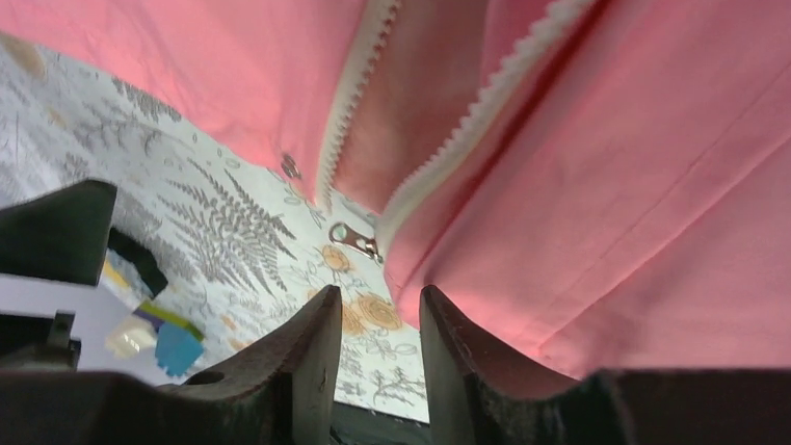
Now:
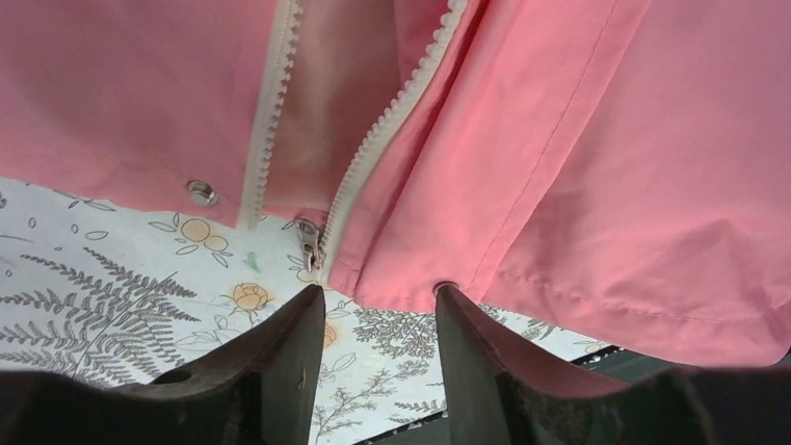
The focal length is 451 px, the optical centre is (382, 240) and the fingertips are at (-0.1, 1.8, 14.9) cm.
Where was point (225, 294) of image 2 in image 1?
[316, 248]
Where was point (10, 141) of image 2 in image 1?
[168, 81]
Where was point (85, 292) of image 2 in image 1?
[223, 202]
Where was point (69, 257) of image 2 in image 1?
[214, 171]
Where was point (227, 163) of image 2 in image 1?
[307, 148]
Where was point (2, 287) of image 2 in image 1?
[176, 175]
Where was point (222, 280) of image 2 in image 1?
[316, 236]
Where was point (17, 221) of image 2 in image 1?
[186, 133]
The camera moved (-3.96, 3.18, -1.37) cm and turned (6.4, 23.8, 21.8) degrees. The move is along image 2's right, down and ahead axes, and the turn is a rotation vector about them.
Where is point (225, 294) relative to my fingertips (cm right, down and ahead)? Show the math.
Same point in image 1: (316, 248)
Lens distortion: small
Corrected for the turn = (316, 248) rotated by (-6.4, -23.8, -21.8) degrees = (122, 372)
Disparity in x = 122 - 225 = -103 px
Pixels from centre = 122 - 382 = -260 px
Depth = (focal length * move right - pixels from centre * move ahead) / disparity = (451 * (-3.96) - (-260) * (-1.37)) / (-103) = (-1785.96 - 356.2) / (-103) = -2142.16 / (-103) = 20.8 cm
Right of the camera = (x - centre x) * depth / focal length = (225 - 382) * 20.8 / 451 = -7.2 cm
Down from the camera = (y - centre y) * depth / focal length = (294 - 240) * 20.8 / 451 = 2.5 cm
From the fingertips = (right, down, depth) - fingertips = (-7.2, 2.5, 20.8) - (-0.1, 1.8, 14.9) = (-7.1, 0.7, 5.9) cm
Between the fingers? no
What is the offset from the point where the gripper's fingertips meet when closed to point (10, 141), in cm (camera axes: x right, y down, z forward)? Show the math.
Same point in image 1: (168, 81)
Lens distortion: small
Corrected for the turn = (168, 81) rotated by (-6.4, -23.8, -21.8) degrees = (-184, 251)
Disparity in x = -184 - 10 = -194 px
Pixels from centre = -184 - 382 = -566 px
Depth = (focal length * move right - pixels from centre * move ahead) / disparity = (451 * (-3.96) - (-566) * (-1.37)) / (-194) = (-1785.96 - 775.42) / (-194) = -2561.38 / (-194) = 13.2 cm
Right of the camera ~ -11.1 cm
Down from the camera ~ -2.9 cm
From the fingertips = (right, down, depth) - fingertips = (-11.1, -2.9, 13.2) - (-0.1, 1.8, 14.9) = (-11.0, -4.7, -1.7) cm
Between the fingers? no
